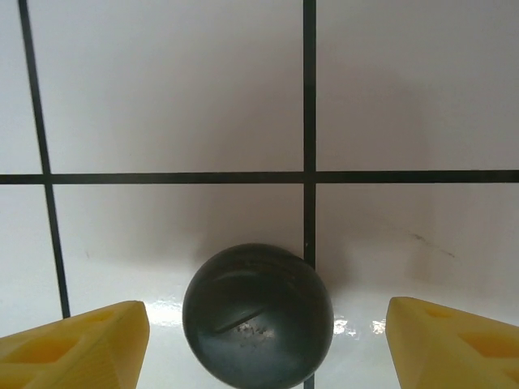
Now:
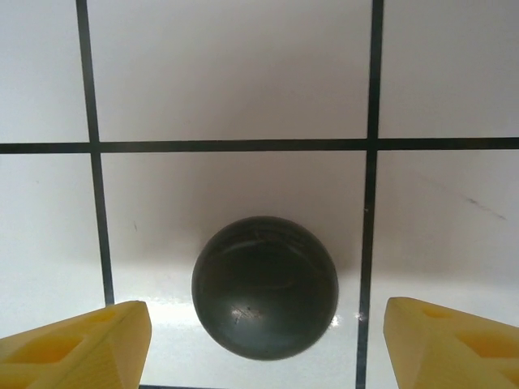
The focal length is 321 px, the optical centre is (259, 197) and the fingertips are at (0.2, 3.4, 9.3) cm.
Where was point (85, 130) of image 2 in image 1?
[37, 161]
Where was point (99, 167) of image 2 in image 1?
[51, 198]
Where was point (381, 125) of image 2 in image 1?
[318, 158]
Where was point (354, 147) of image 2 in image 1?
[292, 179]
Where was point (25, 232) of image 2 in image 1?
out of view
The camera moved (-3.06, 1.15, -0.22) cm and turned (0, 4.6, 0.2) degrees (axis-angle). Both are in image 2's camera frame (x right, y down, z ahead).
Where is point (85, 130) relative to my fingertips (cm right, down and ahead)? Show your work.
In image 1: (37, 161)
Lens distortion: small
With the camera's turn undone = (37, 161) rotated by (0, -4.6, -0.2) degrees = (-4, 160)
Parallax in x = -4 − 85 = -89 px
Pixels from centre = -4 − 259 = -263 px
Depth = (focal length × move right − pixels from centre × move ahead) / parallax = (321 × (-3.06) − (-263) × (-0.22)) / (-89) = (-982.26 − 57.86) / (-89) = -1040.12 / (-89) = 11.7 cm
Right of the camera = (x − centre x) × depth / focal length = (85 − 259) × 11.7 / 321 = -6.3 cm
Down from the camera = (y − centre y) × depth / focal length = (130 − 197) × 11.7 / 321 = -2.4 cm
From the fingertips = (right, down, depth) − fingertips = (-6.3, -2.4, 11.7) − (0.2, 3.4, 9.3) = (-6.5, -5.8, 2.4) cm
Between the fingers? no
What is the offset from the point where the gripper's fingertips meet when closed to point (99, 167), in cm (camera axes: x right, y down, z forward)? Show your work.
In image 1: (51, 198)
Lens distortion: small
With the camera's turn undone = (51, 198) rotated by (0, -4.6, -0.2) degrees = (12, 199)
Parallax in x = 12 − 99 = -87 px
Pixels from centre = 12 − 259 = -247 px
Depth = (focal length × move right − pixels from centre × move ahead) / parallax = (321 × (-3.06) − (-247) × (-0.22)) / (-87) = (-982.26 − 54.34) / (-87) = -1036.6 / (-87) = 11.9 cm
Right of the camera = (x − centre x) × depth / focal length = (99 − 259) × 11.9 / 321 = -5.9 cm
Down from the camera = (y − centre y) × depth / focal length = (167 − 197) × 11.9 / 321 = -1.1 cm
From the fingertips = (right, down, depth) − fingertips = (-5.9, -1.1, 11.9) − (0.2, 3.4, 9.3) = (-6.1, -4.5, 2.6) cm
Between the fingers? no
